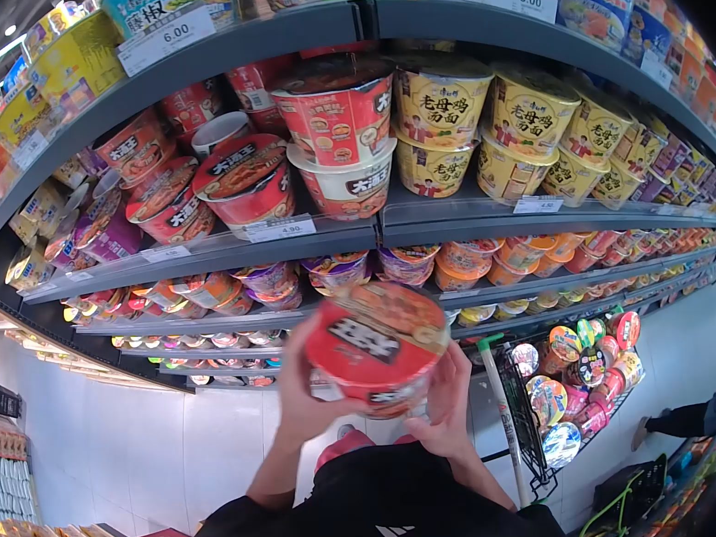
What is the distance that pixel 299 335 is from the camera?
0.288 m

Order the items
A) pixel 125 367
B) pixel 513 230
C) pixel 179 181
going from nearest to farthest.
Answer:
pixel 179 181, pixel 513 230, pixel 125 367

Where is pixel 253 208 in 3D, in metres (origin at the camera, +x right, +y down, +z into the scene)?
(-0.139, -0.081, 0.357)

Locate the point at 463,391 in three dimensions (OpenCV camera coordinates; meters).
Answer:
(0.129, 0.147, 0.304)

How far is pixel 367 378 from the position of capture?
0.238 m

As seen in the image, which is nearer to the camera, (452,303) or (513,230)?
(513,230)

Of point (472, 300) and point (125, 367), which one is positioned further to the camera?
point (125, 367)

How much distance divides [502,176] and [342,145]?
0.245 metres

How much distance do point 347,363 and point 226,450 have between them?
1723mm

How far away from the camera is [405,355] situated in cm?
24.7

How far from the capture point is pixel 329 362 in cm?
25.7

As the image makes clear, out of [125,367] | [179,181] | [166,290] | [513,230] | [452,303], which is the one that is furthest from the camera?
[125,367]

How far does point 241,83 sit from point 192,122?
0.454 ft

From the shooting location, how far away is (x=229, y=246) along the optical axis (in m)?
0.425

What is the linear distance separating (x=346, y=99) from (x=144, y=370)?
152.9 centimetres

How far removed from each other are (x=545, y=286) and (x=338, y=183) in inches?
27.25

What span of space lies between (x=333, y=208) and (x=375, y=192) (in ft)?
0.204

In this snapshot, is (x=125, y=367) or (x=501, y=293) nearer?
(x=501, y=293)

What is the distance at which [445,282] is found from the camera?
63.1cm

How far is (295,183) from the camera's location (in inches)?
16.30

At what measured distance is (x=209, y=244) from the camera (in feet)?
1.351

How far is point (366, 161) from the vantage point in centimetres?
32.0

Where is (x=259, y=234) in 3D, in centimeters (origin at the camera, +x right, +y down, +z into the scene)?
(-14.2, -5.1, 39.4)
